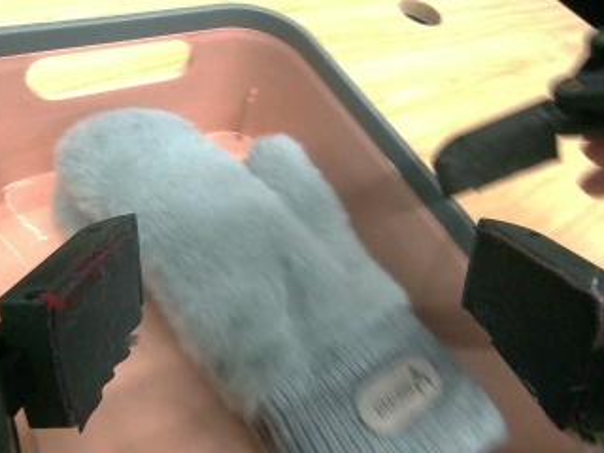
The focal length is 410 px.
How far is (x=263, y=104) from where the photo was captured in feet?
0.847

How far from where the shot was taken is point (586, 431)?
7.4 cm

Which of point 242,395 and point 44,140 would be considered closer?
point 242,395

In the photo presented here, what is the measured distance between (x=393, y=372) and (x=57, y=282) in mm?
124

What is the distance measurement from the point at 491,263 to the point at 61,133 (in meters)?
0.214

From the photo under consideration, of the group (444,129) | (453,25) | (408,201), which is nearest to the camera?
(408,201)

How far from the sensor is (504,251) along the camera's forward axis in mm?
89

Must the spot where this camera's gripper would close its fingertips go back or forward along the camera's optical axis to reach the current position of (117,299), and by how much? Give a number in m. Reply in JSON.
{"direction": "back", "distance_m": 0.036}

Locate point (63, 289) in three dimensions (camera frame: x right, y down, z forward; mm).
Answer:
(-37, 10, 60)

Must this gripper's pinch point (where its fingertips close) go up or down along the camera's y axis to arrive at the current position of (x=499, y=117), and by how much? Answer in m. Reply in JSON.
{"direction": "up", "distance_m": 0.044}

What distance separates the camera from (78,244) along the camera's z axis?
0.243 feet

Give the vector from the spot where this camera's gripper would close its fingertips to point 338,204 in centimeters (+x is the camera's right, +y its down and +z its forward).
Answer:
(1.7, -1.7, 9.0)

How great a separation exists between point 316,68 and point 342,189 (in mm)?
66

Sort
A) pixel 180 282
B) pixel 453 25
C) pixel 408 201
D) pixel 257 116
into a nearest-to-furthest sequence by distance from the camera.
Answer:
pixel 180 282 → pixel 408 201 → pixel 257 116 → pixel 453 25

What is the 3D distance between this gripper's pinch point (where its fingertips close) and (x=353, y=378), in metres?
0.061

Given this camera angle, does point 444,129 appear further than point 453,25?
No

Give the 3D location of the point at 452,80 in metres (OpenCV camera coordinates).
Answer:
(0.143, -0.141, 0.406)

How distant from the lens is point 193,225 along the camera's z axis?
0.154 m

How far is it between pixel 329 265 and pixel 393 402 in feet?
0.185

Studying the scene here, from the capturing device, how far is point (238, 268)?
0.154 m

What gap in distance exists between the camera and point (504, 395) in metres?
0.166

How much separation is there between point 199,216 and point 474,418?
125 mm

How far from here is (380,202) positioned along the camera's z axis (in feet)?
0.672

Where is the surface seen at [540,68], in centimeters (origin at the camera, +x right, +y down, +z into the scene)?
(25.7, -17.1, 46.4)

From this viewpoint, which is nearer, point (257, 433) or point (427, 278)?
point (257, 433)

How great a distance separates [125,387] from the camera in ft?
0.599

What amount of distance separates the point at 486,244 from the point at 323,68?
0.153m
